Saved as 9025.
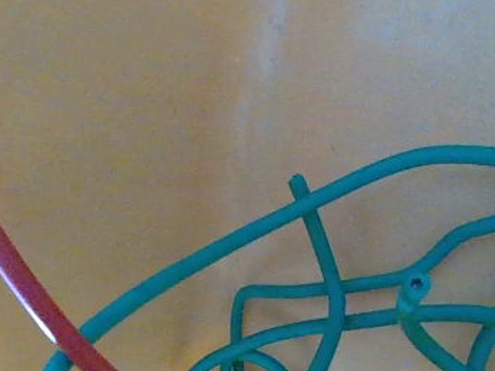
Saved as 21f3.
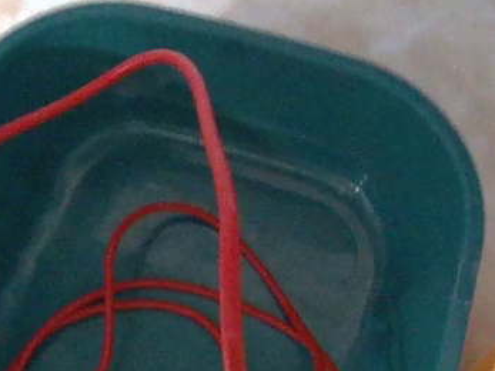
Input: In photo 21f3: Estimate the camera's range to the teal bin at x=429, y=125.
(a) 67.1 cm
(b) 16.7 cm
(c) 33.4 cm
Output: b
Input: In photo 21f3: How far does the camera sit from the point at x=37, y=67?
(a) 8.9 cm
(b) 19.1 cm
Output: b
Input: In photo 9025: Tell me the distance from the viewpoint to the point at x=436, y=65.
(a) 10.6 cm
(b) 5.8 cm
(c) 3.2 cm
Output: a
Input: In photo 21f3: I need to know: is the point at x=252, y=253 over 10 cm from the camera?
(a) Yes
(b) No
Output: a
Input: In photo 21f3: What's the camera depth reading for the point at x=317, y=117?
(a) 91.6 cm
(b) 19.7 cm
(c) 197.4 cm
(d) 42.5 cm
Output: b
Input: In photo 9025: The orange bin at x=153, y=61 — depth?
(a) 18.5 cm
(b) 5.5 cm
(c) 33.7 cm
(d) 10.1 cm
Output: d
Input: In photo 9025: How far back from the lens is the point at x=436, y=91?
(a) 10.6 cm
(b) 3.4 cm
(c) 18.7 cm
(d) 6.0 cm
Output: a
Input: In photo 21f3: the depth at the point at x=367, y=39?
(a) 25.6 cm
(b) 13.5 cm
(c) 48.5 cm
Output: a
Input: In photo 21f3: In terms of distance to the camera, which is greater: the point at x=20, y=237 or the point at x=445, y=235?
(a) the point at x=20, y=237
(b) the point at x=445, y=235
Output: a
